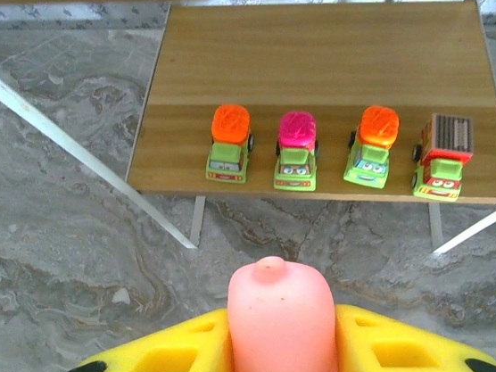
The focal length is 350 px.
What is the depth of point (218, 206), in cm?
43.2
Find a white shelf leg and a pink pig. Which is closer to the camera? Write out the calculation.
White shelf leg: at (9, 97), depth: about 16.0 cm
Pink pig: at (281, 301), depth: about 7.9 cm
Depths: 7.9 < 16.0
Closer: pink pig
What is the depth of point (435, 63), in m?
0.293
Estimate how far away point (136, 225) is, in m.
0.430
